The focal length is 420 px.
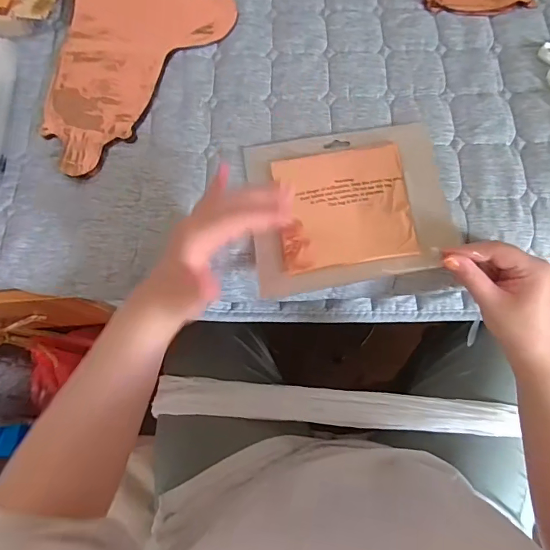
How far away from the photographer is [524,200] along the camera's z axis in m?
0.388

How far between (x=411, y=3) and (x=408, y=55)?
7.8cm

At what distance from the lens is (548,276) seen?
334 millimetres

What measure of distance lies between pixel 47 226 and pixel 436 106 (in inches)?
16.61

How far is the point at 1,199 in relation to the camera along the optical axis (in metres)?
0.456

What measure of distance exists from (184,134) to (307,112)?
5.33 inches

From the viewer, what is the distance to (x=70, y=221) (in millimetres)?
444

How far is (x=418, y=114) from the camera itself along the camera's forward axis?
1.419 feet

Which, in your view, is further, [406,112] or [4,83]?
[4,83]

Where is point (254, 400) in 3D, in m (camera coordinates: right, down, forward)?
(-0.021, 0.166, 0.581)

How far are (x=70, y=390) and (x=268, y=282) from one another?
0.613 ft

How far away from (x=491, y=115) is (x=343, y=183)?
7.07 inches

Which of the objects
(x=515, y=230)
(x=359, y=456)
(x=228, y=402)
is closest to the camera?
(x=515, y=230)

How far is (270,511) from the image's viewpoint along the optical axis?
0.387 metres

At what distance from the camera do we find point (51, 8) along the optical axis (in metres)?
0.521

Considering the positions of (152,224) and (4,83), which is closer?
(152,224)

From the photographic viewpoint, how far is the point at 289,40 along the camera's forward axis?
48.2 cm

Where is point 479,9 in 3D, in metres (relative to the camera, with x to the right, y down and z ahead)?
(0.244, -0.315, 0.456)

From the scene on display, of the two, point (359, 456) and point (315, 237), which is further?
point (359, 456)

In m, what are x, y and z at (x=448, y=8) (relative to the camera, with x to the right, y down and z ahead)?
(0.208, -0.317, 0.462)

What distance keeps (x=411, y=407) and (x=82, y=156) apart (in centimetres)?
48.6

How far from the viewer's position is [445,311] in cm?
55.8

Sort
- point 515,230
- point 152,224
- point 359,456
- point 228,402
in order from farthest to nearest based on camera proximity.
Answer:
point 228,402, point 359,456, point 152,224, point 515,230
